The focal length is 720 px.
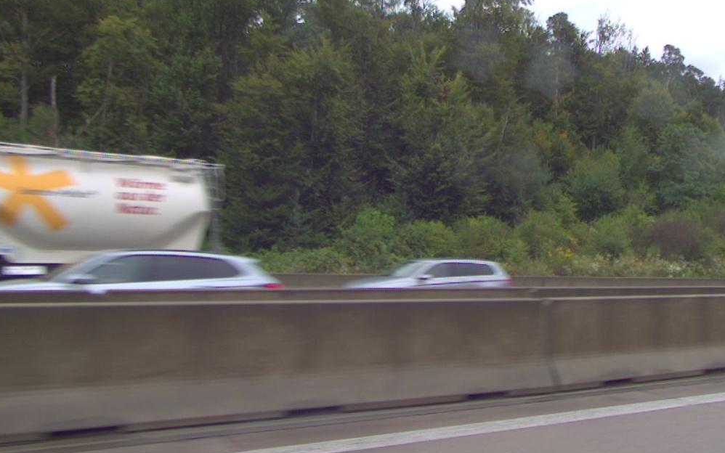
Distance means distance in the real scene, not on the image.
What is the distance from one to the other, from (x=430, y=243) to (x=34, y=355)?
38573mm

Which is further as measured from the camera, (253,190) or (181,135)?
(181,135)

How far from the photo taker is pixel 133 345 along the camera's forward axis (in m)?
5.99

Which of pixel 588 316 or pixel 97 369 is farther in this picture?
pixel 588 316

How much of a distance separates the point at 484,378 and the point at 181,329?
325 cm

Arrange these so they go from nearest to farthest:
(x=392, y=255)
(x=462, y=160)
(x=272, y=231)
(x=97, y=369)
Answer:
(x=97, y=369) → (x=272, y=231) → (x=392, y=255) → (x=462, y=160)

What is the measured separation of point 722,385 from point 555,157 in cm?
6974

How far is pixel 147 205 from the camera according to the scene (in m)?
17.1

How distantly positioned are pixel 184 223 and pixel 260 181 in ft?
7.71

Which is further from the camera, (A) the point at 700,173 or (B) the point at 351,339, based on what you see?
(A) the point at 700,173

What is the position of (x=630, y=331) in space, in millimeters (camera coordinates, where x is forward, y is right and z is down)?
(9004, 3411, 1278)

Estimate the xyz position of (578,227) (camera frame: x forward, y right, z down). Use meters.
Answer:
(52.32, 15.85, 0.07)

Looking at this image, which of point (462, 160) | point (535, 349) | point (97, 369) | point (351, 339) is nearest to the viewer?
point (97, 369)

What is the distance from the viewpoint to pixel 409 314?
7.27 meters

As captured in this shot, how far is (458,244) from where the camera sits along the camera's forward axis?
150 feet

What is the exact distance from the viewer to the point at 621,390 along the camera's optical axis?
7.81 m

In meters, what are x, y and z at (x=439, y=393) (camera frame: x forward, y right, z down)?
(7.32, 0.80, 1.66)

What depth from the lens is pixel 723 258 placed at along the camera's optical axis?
4744 cm

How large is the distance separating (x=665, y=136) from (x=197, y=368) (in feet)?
241

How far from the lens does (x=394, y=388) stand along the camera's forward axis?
7.04 m

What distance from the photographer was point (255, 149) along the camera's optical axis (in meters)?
50.3

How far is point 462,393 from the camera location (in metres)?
7.48

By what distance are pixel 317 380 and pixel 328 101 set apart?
151 ft
